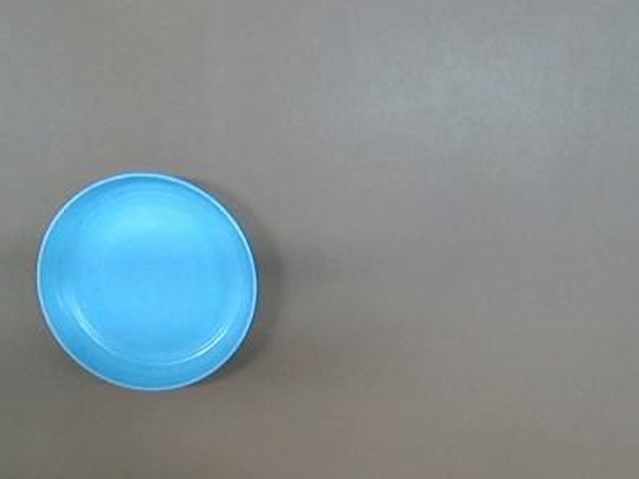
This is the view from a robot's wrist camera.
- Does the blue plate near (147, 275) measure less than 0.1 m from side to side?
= No
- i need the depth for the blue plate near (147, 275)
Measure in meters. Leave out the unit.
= 0.597
